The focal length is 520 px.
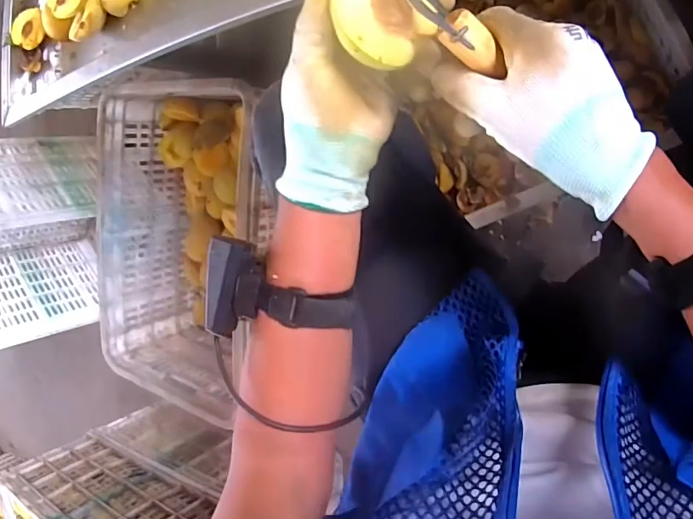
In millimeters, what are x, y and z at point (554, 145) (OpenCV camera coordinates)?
(108, -60, 254)

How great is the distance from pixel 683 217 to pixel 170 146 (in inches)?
33.70

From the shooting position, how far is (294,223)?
0.36 meters

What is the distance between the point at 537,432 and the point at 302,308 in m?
0.18

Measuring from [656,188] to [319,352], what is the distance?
0.26m

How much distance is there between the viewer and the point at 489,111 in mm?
273

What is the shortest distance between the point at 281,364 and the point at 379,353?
9.9cm

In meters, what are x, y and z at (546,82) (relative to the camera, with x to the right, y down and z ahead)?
(0.104, -0.092, 0.247)

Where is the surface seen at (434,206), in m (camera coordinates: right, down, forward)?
(0.075, -0.045, 0.440)

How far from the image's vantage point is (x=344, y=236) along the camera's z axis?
358 mm

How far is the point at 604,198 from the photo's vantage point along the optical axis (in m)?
0.25

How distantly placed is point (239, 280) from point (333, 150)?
0.11 metres

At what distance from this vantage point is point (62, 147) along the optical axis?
1.06 m

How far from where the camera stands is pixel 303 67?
0.988 feet

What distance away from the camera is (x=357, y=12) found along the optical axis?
0.896 ft

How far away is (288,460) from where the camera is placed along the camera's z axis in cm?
35.1

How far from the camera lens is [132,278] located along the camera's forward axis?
94.6 centimetres
